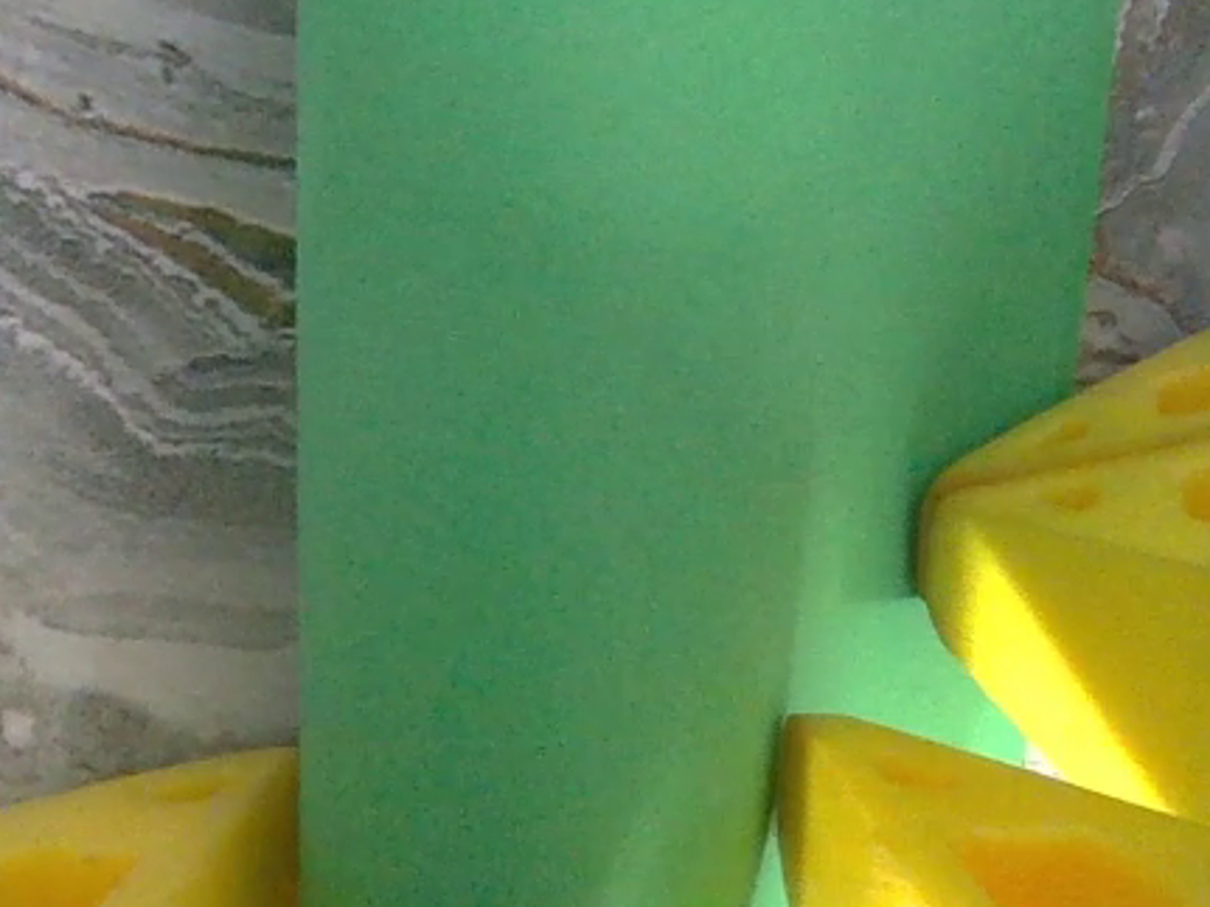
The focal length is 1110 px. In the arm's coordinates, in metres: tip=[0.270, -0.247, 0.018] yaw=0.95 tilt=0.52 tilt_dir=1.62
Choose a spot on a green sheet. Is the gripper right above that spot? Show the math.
Green sheet: at (711, 1)
Going straight down, the gripper lands at: (532, 781)
Gap right in the image ≈ 0.013 m
Gap up in the image ≈ 0.063 m
Image right, in the arm's axes = (cos(yaw), sin(yaw)) = (cos(0.95), sin(0.95)) = (0.582, 0.813)
Image up, in the arm's axes = (-sin(yaw), cos(yaw)) = (-0.813, 0.582)
Move = gap right * image right + gap up * image up = 0.013 * (0.582, 0.813) + 0.063 * (-0.813, 0.582) = (-0.044, 0.047) m
New position = tip + move = (0.270, -0.247) + (-0.044, 0.047) = (0.226, -0.200) m
Length of the move = sqrt((-0.044)^2 + 0.047^2) = 0.064 m
Lined up (within 0.02 m)? 0.064 >= 0.02, so no
